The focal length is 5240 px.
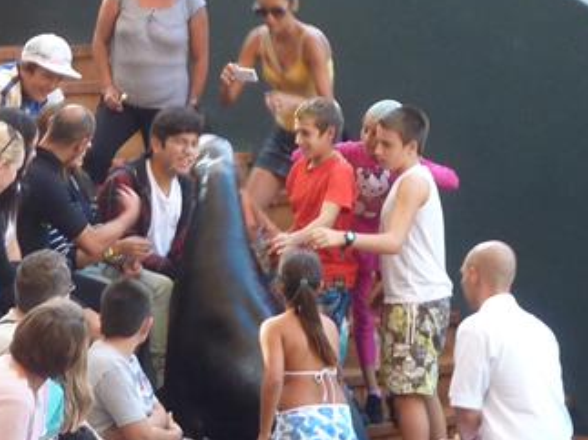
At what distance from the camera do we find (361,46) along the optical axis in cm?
2357

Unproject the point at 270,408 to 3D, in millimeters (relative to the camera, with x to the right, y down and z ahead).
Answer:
(-80, 638, 17764)

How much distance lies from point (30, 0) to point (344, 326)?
5.50 meters

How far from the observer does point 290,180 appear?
2017 cm

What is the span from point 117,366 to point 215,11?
7205 mm

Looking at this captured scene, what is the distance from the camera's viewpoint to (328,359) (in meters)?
17.8

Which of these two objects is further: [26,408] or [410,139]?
[410,139]

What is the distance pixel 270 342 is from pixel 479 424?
962mm

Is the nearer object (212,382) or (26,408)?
(26,408)

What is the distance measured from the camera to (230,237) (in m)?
19.0

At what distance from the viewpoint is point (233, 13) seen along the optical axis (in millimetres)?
24081

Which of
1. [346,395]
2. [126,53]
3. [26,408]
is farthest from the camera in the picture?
[126,53]

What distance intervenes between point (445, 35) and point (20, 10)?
2.58 m

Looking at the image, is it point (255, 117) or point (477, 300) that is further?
point (255, 117)

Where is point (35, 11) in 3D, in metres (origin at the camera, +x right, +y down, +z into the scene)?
(-1.23, -0.99, 24.88)

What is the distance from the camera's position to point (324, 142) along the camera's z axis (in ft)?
64.7

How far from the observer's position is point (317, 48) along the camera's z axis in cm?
2152

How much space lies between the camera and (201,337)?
1871 cm

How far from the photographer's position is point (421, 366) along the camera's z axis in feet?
64.3

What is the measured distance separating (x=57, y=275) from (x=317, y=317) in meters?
1.76

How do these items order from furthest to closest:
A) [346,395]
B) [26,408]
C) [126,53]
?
[126,53]
[346,395]
[26,408]

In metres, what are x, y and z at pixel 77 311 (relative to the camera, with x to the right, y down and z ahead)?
(-0.63, 0.27, 15.24)

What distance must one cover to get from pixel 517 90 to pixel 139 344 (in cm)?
575
